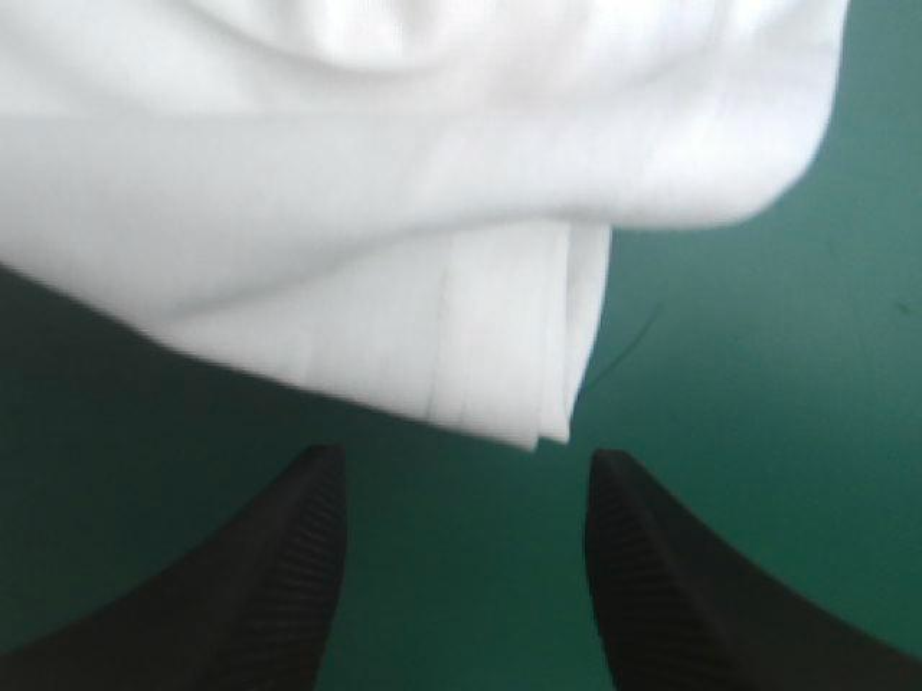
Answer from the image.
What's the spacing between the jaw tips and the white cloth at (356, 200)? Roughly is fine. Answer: roughly 2 inches
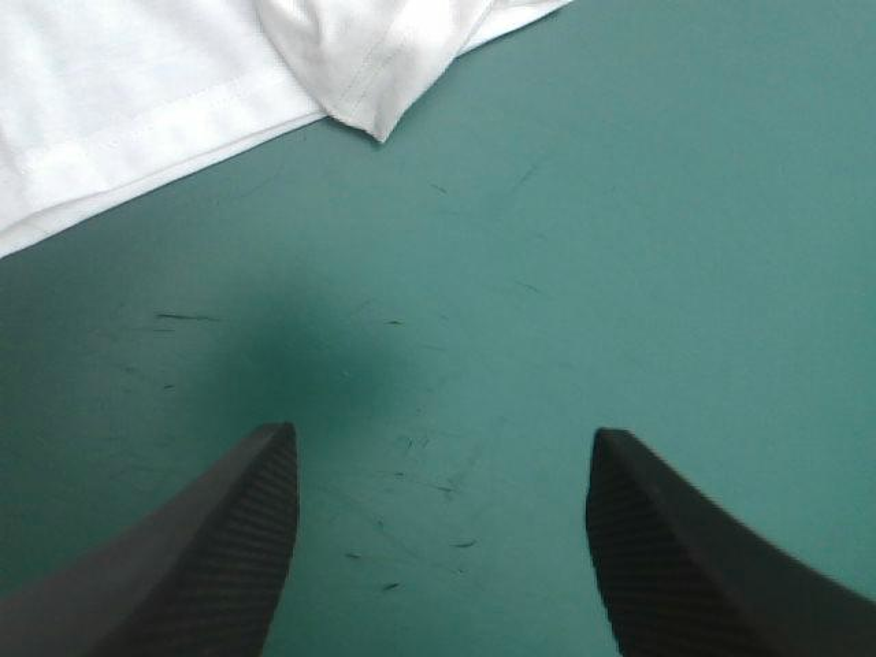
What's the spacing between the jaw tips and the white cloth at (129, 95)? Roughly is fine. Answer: roughly 8 inches
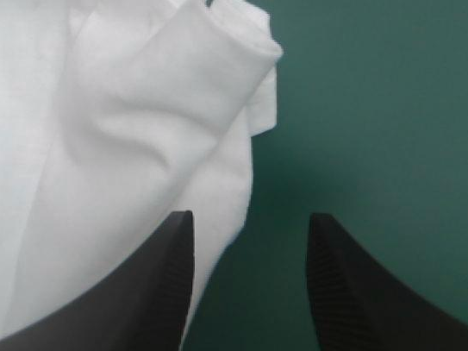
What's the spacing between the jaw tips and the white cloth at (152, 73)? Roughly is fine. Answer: roughly 3 inches
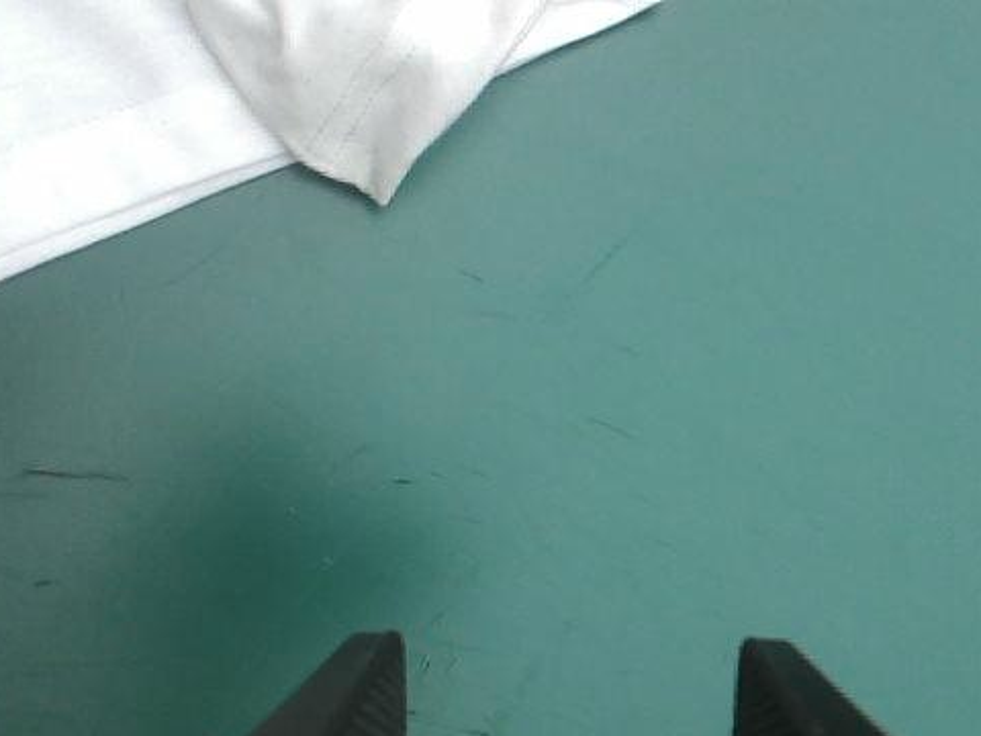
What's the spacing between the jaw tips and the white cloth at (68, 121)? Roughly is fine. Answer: roughly 8 inches
